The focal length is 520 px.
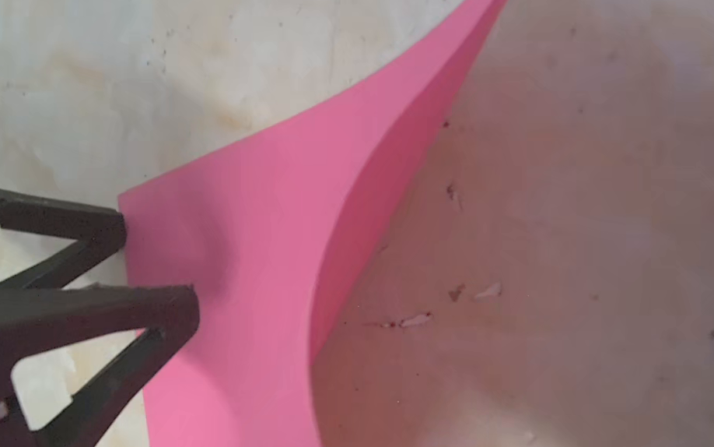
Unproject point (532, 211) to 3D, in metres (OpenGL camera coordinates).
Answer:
(0.042, 0.002, -0.136)

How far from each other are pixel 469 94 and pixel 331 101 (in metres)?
0.042

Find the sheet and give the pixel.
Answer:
[258,358]

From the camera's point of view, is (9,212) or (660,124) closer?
(660,124)

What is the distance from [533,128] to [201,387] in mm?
136

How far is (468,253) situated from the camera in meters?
0.143

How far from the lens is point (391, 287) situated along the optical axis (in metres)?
0.153

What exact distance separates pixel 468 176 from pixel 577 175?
1.00 inches

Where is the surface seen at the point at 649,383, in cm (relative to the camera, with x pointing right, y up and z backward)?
(6.4, -3.4, -12.2)

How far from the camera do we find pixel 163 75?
20.3cm

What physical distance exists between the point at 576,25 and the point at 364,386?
102 millimetres

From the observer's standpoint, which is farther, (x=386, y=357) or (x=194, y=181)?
(x=194, y=181)

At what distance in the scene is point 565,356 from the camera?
130mm

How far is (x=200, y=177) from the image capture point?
0.191m

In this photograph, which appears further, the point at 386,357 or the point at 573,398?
the point at 386,357

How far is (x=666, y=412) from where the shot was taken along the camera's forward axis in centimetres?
12.0

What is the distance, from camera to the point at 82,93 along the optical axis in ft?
0.749

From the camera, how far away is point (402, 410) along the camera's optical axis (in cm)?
14.9
